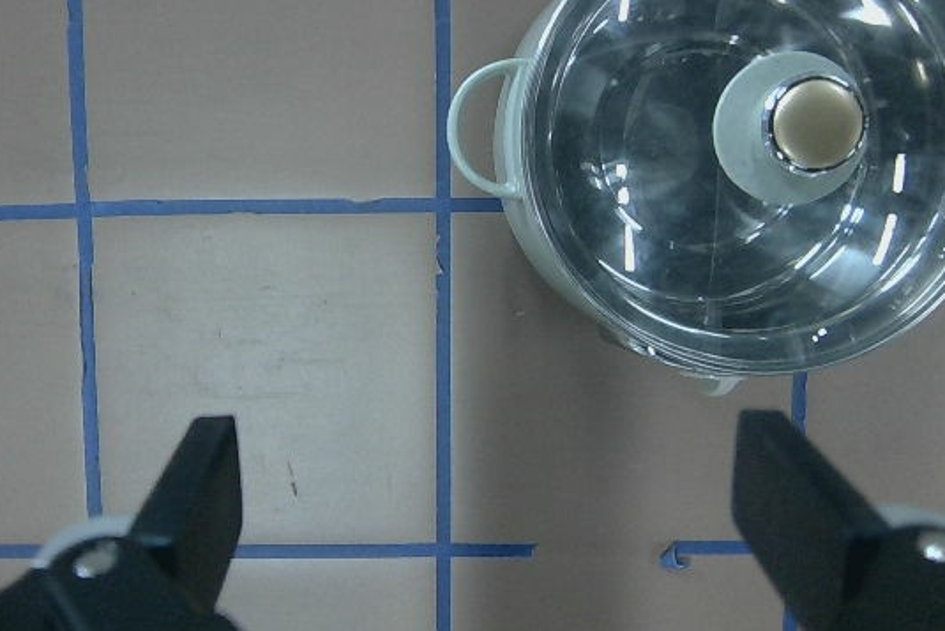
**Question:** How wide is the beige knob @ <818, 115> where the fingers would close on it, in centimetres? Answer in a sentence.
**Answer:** From the image, the width of the beige knob @ <818, 115> is estimated at 3.7 cm.

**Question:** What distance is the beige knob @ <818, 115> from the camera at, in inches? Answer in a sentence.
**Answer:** From the viewpoint of this photo, the beige knob @ <818, 115> is 13.4 in away.

